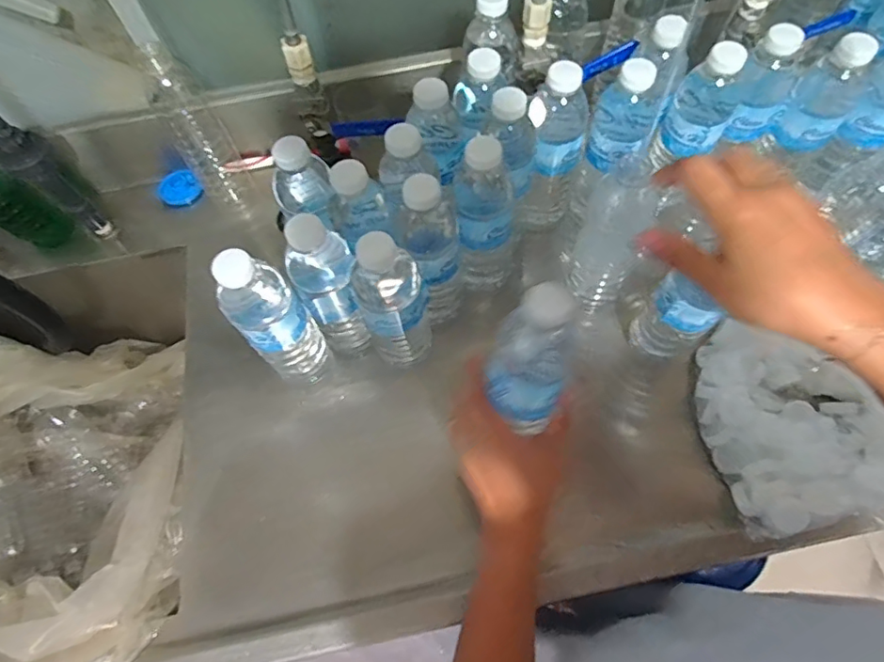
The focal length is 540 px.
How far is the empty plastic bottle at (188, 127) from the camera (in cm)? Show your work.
Endpoints: (144, 42), (245, 214)
Actual size ~ 23.5 cm
Size in pixels = sqrt((245 - 144)**2 + (214 - 42)**2) = 199 px
Distance = focal length * actual size / size in pixels = 540 * 23.5 / 199 = 63.8 cm
